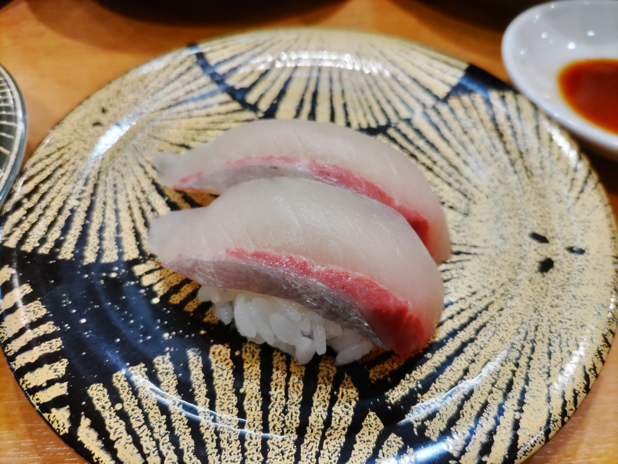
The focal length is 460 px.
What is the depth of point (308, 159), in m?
0.110
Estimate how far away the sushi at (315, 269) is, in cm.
10.8
